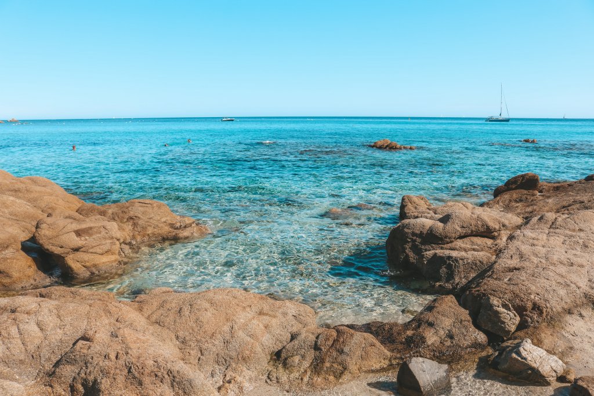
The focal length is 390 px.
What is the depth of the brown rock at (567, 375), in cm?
600.4
